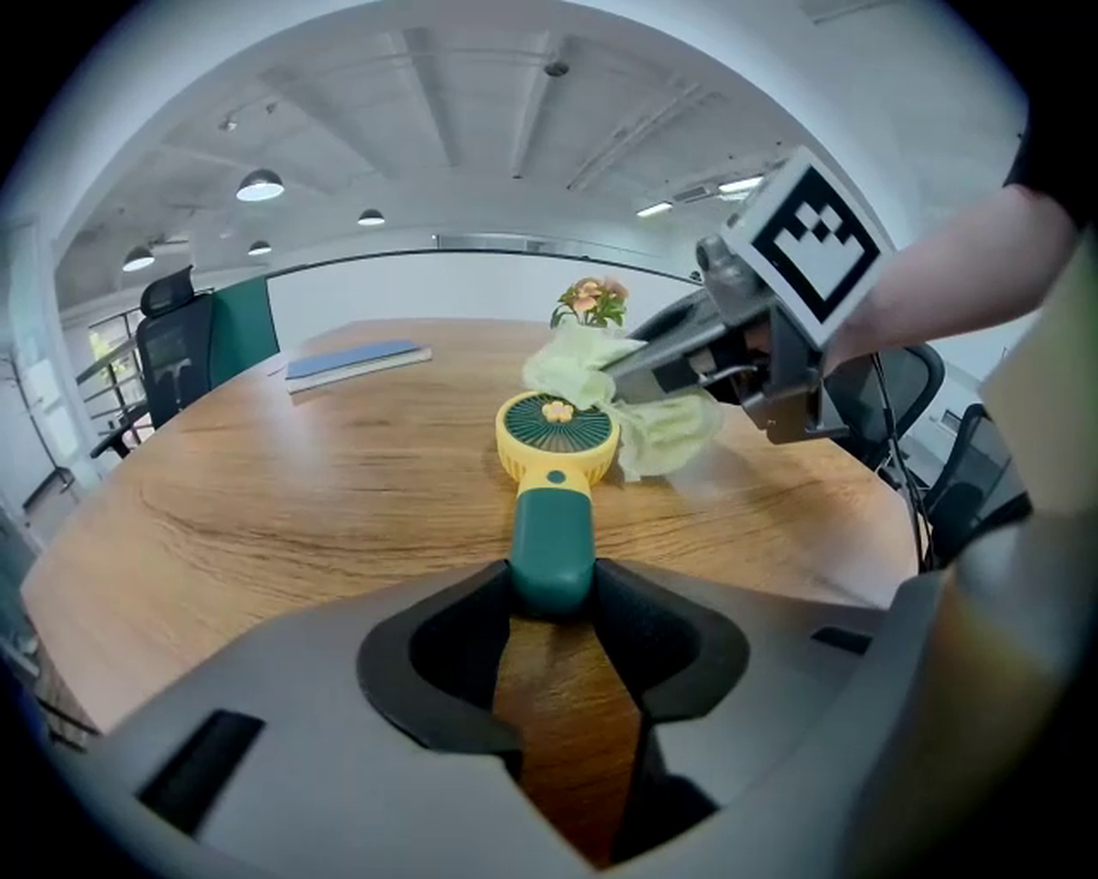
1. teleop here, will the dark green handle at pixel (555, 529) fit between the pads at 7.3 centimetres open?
Yes.
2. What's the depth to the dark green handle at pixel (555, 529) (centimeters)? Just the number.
10.5
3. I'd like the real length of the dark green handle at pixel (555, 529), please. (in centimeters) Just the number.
5.3
